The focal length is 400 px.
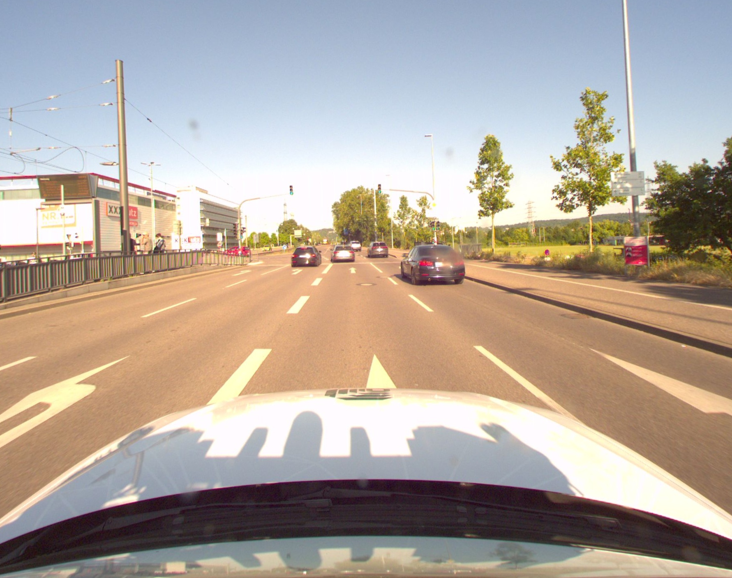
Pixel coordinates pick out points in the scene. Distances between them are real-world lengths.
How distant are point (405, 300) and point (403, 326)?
3324 mm

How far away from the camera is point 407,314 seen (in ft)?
28.4

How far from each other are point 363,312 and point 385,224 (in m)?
66.7

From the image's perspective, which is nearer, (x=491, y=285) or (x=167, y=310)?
(x=167, y=310)

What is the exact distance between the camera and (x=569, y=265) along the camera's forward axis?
16251mm

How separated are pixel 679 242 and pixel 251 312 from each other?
45.6 m

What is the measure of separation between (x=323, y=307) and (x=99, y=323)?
4700 mm

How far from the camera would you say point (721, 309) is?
24.5ft

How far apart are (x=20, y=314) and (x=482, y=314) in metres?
10.3

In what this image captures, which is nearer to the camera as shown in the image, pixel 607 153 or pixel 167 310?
pixel 167 310

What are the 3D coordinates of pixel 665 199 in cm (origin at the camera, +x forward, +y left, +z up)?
(4273, -3175, 948)

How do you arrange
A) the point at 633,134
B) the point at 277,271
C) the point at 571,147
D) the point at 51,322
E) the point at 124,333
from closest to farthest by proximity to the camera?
the point at 124,333 → the point at 51,322 → the point at 633,134 → the point at 571,147 → the point at 277,271

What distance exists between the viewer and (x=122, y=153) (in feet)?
48.2

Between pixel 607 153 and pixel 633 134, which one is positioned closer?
pixel 633 134

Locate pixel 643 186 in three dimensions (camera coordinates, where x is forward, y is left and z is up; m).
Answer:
(12.43, -8.61, 3.17)

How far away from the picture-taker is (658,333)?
650 centimetres

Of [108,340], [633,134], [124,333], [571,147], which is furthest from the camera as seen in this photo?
[571,147]

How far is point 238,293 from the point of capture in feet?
42.3

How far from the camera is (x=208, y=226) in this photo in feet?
204

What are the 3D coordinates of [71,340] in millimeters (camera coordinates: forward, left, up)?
(6732, 5003, -840)

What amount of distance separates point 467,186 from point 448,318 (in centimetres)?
2224

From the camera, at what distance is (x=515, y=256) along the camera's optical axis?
913 inches

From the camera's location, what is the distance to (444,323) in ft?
25.1
